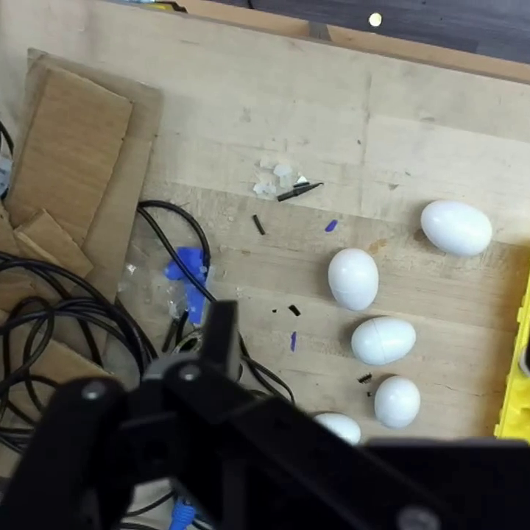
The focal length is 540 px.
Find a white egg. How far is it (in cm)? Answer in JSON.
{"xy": [351, 271], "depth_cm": 47.7}
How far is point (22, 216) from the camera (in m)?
0.471
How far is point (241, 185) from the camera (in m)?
0.485
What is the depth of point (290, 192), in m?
0.483
